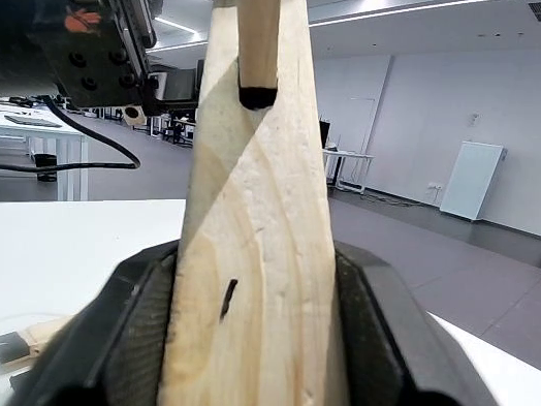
Estimate the distance from the camera to point <296, 142>. Answer: Roughly 92 mm
Estimate depth: point <224, 100>. Answer: Roughly 94 mm
Guess how far point <201, 376> is from the lens. Answer: Roughly 67 mm
Distance from camera to point <187, 386>: does it exceed 40 mm? (yes/no) Answer: Yes
